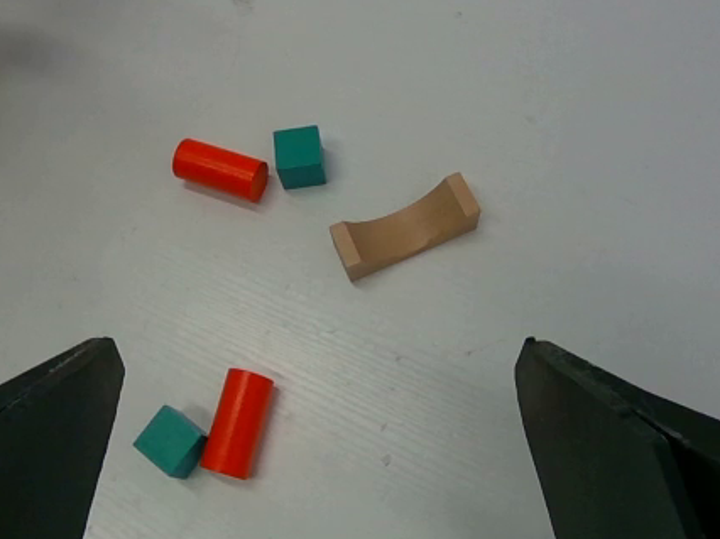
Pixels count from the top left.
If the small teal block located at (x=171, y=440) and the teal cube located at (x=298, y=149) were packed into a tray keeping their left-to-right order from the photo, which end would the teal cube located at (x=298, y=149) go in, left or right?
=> right
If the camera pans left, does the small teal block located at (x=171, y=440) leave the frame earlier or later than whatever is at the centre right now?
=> later
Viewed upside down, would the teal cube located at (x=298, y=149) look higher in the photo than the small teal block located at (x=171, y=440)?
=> no
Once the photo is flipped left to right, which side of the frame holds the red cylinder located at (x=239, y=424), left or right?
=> right
